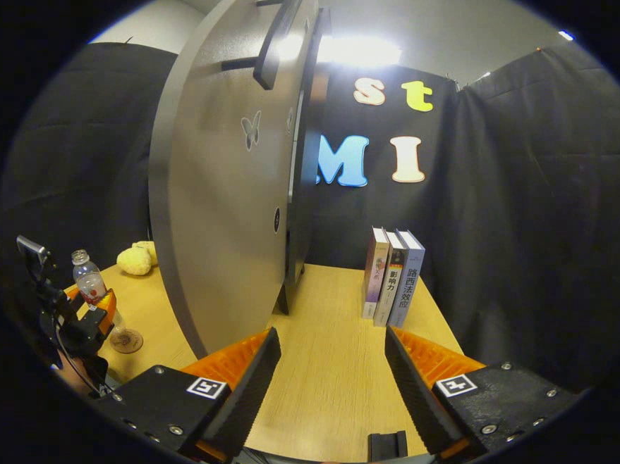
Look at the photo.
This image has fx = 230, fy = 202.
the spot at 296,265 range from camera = 505 mm
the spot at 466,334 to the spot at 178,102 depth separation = 593 mm
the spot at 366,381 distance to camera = 320 mm
